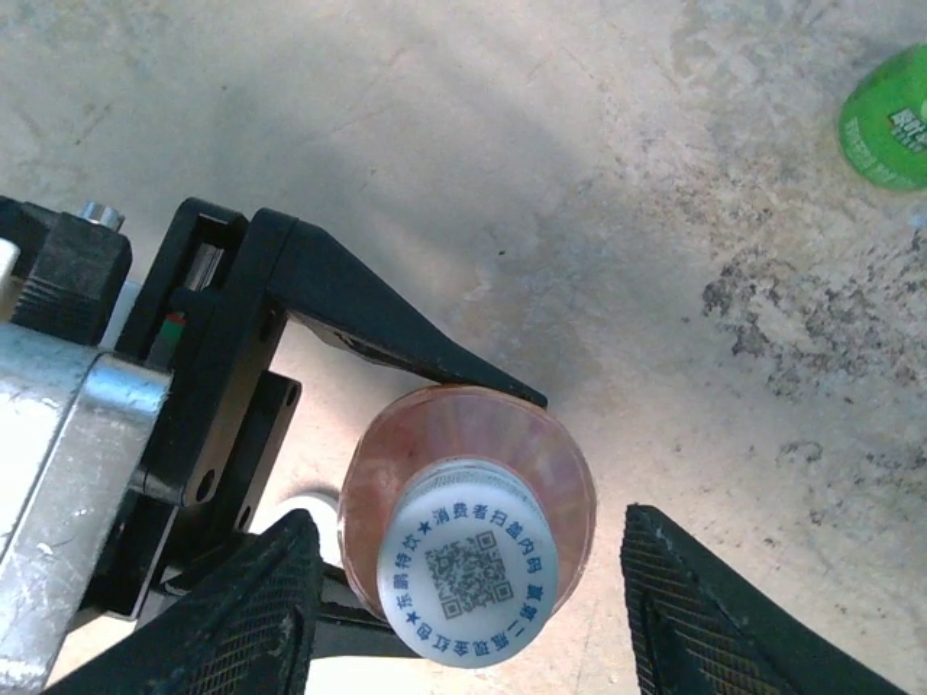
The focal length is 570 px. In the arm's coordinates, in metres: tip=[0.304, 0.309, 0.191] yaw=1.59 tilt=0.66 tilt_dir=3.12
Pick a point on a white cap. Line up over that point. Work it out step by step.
White cap: pixel (468, 575)
Spot straight below the gripper: (472, 537)
Error right in the image ~ -0.001 m
Error up in the image ~ -0.006 m
Image right, in the arm's axes = (cos(yaw), sin(yaw)) = (cos(1.59), sin(1.59)) = (-0.019, 1.000)
Image up, in the arm's axes = (-sin(yaw), cos(yaw)) = (-1.000, -0.019)
Move = error right * image right + error up * image up = -0.001 * (-0.019, 1.000) + (-0.006) * (-1.000, -0.019) = (0.006, -0.001) m
Goal = tip + move = (0.304, 0.309) + (0.006, -0.001) = (0.310, 0.308) m
Distance to move = sqrt(0.006**2 + (-0.001)**2) = 0.006 m
Lined up already (within 0.02 m)? 0.006 < 0.02, so yes
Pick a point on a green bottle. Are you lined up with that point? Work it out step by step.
Green bottle: pixel (884, 116)
Spot straight below the gripper: (472, 537)
Error right in the image ~ 0.202 m
Error up in the image ~ 0.169 m
Image right, in the arm's axes = (cos(yaw), sin(yaw)) = (cos(1.59), sin(1.59)) = (-0.019, 1.000)
Image up, in the arm's axes = (-sin(yaw), cos(yaw)) = (-1.000, -0.019)
Move = error right * image right + error up * image up = 0.202 * (-0.019, 1.000) + 0.169 * (-1.000, -0.019) = (-0.173, 0.199) m
Goal = tip + move = (0.304, 0.309) + (-0.173, 0.199) = (0.131, 0.508) m
Distance to move = sqrt((-0.173)**2 + 0.199**2) = 0.264 m
Lined up (within 0.02 m)? 0.264 >= 0.02, so no
